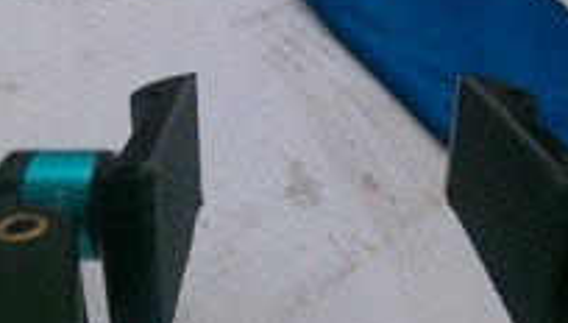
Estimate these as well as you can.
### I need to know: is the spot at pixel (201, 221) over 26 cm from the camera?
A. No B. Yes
A

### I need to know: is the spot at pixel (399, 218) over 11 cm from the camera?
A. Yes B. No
A

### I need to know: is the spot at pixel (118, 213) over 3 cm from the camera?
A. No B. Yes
B

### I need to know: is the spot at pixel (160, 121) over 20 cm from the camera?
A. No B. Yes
A

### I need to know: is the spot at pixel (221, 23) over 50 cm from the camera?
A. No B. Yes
A

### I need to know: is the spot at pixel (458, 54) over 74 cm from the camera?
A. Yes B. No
B

